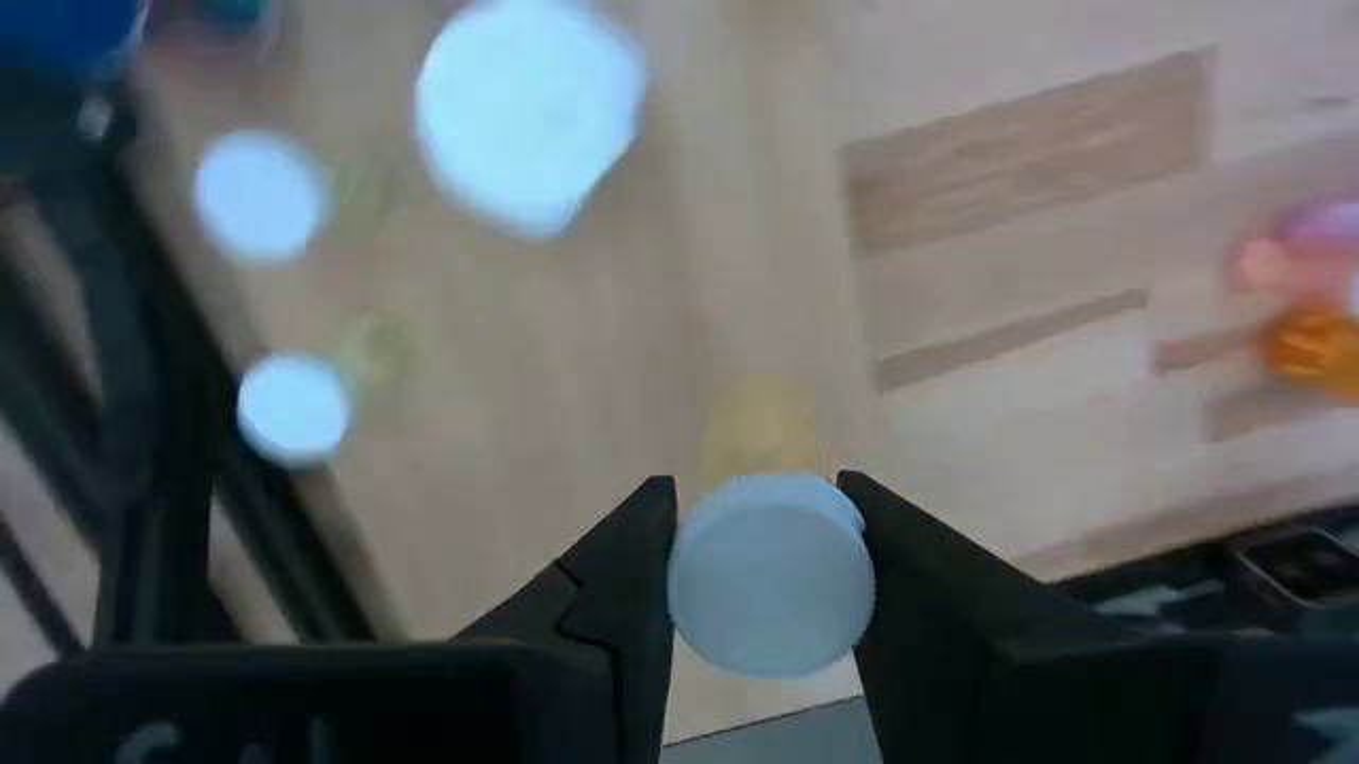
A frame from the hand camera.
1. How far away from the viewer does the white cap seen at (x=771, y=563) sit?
It's roughly 3.2 inches from the lens.
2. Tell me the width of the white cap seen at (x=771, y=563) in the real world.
It measures about 1.0 inches.
